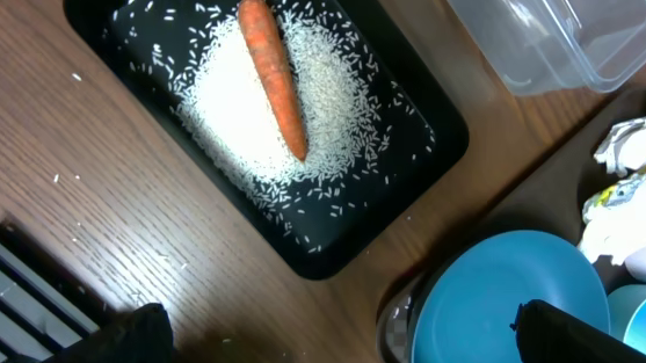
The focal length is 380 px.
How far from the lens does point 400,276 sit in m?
0.34

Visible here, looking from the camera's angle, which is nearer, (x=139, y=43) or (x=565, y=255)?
(x=139, y=43)

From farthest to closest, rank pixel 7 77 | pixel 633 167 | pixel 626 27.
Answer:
pixel 633 167 → pixel 626 27 → pixel 7 77

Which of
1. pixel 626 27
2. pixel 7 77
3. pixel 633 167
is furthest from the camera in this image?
pixel 633 167

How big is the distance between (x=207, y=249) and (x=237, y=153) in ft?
0.27

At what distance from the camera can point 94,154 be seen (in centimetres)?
29.2

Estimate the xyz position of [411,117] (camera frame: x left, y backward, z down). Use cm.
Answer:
(-8.0, -33.7, -5.7)

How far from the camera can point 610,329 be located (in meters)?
0.36

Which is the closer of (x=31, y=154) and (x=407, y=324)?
(x=31, y=154)

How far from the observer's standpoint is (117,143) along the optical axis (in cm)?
29.4

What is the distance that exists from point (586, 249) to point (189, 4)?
1.431ft

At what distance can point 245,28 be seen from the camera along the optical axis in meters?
0.29

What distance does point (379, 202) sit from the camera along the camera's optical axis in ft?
1.09

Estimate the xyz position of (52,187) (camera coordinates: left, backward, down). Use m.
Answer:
(0.200, -0.287, 0.004)

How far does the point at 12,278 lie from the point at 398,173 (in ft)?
1.00

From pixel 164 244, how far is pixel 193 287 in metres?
0.04

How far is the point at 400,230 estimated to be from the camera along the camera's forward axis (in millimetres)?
341

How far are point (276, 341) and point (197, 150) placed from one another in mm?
174

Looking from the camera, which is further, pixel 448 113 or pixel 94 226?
pixel 448 113

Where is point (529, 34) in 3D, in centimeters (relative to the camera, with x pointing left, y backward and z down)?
(-16.5, -29.4, -11.8)

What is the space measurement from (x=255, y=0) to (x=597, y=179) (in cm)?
37.6

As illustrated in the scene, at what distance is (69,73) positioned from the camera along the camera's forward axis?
0.29 meters

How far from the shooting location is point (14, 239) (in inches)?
11.15
